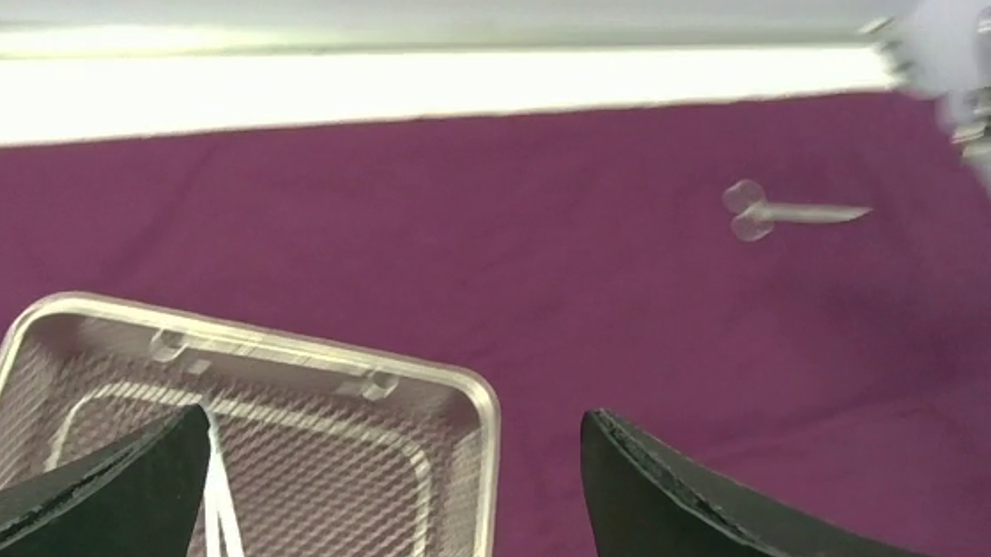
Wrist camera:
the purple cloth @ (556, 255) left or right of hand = Right.
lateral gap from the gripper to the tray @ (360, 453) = 33 mm left.
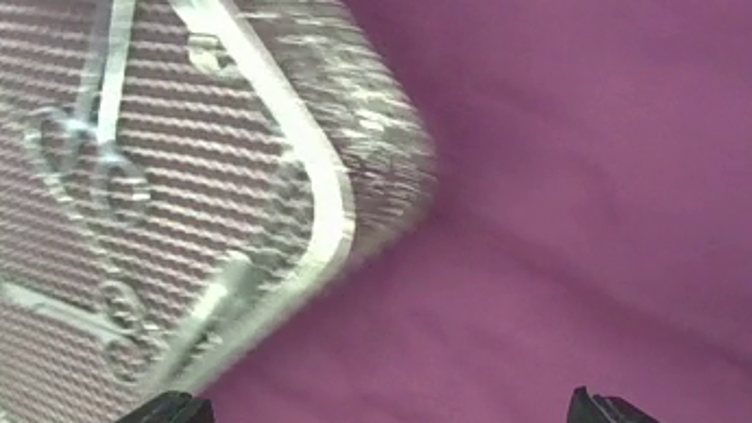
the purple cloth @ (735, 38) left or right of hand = Right.
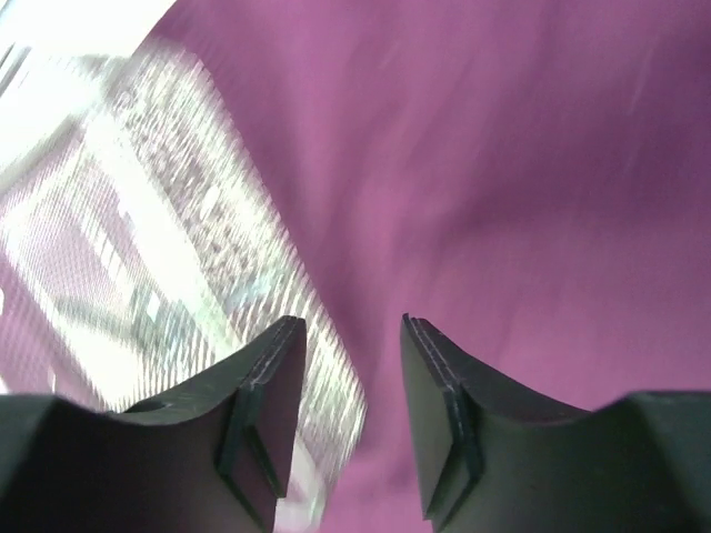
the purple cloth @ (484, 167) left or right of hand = Right.
